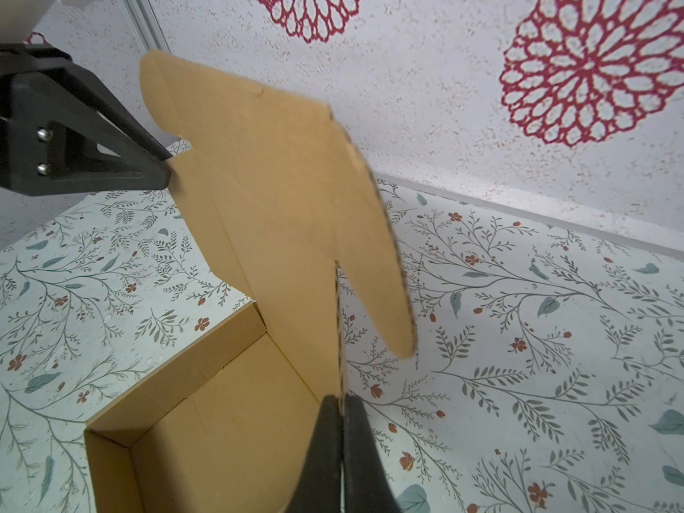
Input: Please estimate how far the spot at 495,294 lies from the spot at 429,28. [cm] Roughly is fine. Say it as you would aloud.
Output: Thirty-two centimetres
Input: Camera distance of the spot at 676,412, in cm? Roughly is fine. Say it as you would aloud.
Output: Twenty-five centimetres
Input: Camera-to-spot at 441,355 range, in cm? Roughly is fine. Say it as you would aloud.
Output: Twenty-nine centimetres
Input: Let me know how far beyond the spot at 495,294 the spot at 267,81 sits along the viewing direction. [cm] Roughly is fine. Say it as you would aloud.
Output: Nineteen centimetres
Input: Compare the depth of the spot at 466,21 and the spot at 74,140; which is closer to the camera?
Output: The spot at 74,140
